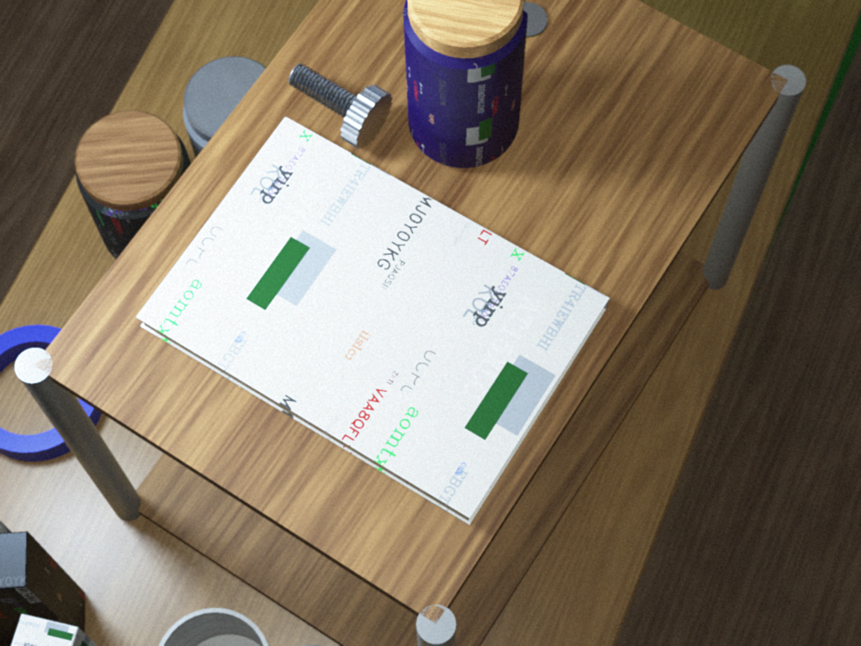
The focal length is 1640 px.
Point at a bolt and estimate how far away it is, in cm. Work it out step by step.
Position in the image: (349, 106)
Endpoints: (291, 71), (381, 125)
Span in the image = √((381 - 291)² + (125 - 71)²) = 105 px
Actual span ≈ 6.4 cm
Depth = focal length · actual span / span in the image = 1640 · 6.4 / 105 = 100.0 cm
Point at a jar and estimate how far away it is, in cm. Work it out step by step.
Position in the image: (127, 172)
Endpoints: (89, 210), (161, 119)
Span in the image = √((161 - 89)² + (210 - 119)²) = 116 px
Actual span ≈ 8.6 cm
Depth = focal length · actual span / span in the image = 1640 · 8.6 / 116 = 121.6 cm
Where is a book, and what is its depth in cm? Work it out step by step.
Position in the image: (375, 317)
Endpoints: (213, 214), (540, 412)
Span in the image = √((540 - 213)² + (412 - 214)²) = 382 px
Actual span ≈ 22.7 cm
Depth = focal length · actual span / span in the image = 1640 · 22.7 / 382 = 97.5 cm
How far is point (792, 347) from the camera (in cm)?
192.4
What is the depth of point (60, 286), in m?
1.307
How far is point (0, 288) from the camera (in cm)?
196.3
